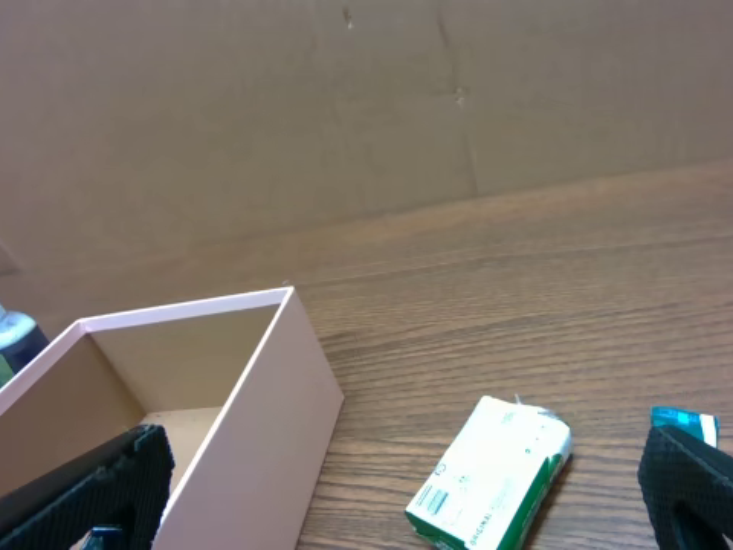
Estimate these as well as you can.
**Question:** Depth of the spot at (683, 347) from the viewer in centimetres?
**Answer:** 31.9

**Question:** how far away is the spot at (585, 494) from the camera in this shot
In centimetres, please.
**Answer:** 25.7

**Question:** From the spot at (162, 147), how far is the spot at (442, 185) in centimetres?
**Answer:** 38.4

**Question:** How far back from the lens is the spot at (442, 185) in centimetres?
**Answer:** 62.0

**Question:** I'd like the distance from the camera to the spot at (162, 147). In centimetres, please.
**Answer:** 69.1

**Question:** depth of the spot at (287, 200)
In centimetres, please.
**Answer:** 68.9

**Question:** Who's farther from the camera here, the spot at (700, 242) or the spot at (252, 258)?
**Answer:** spot at (252, 258)

**Question:** How far do you reckon the spot at (683, 347) is from the spot at (585, 494) in centimetres?
**Answer:** 13.3

